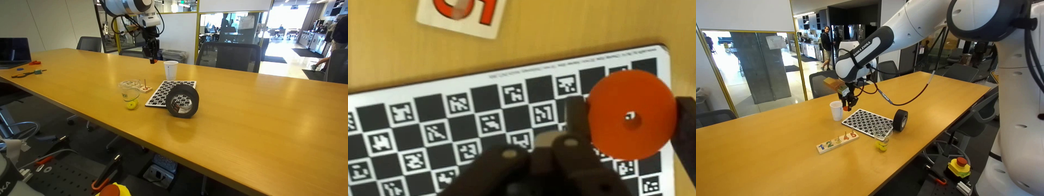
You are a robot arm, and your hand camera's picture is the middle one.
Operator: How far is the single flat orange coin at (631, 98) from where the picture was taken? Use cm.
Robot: 15.8 cm.
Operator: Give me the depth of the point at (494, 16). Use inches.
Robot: 10.9 in.
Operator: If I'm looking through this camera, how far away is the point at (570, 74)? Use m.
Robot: 0.301 m.
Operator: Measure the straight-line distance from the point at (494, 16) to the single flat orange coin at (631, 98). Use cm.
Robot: 14.4 cm.
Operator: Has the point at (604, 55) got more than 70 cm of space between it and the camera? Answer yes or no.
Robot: No.
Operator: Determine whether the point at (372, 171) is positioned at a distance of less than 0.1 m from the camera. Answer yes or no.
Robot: No.
